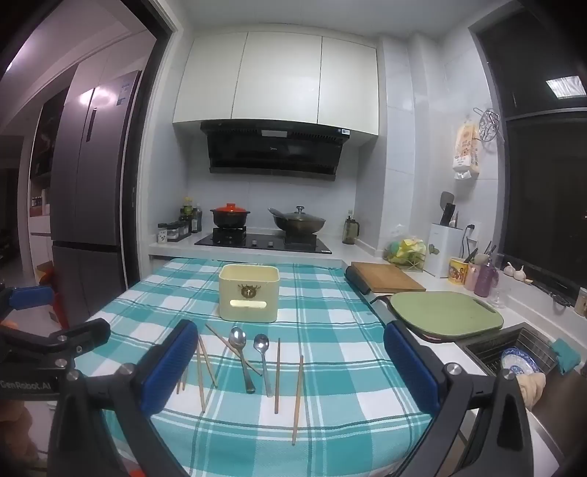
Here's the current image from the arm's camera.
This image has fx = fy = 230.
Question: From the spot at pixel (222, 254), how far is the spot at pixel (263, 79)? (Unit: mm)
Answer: 1044 mm

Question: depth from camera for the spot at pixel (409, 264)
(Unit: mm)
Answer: 1026 mm

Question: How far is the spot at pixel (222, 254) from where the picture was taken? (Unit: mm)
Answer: 1062 mm

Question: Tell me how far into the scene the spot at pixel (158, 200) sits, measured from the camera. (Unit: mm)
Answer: 1087 mm

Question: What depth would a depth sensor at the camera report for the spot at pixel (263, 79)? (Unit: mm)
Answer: 1024 mm

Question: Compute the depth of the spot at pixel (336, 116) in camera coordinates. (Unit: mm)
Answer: 1105 mm

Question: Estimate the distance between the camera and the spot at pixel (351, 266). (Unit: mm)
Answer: 952 mm

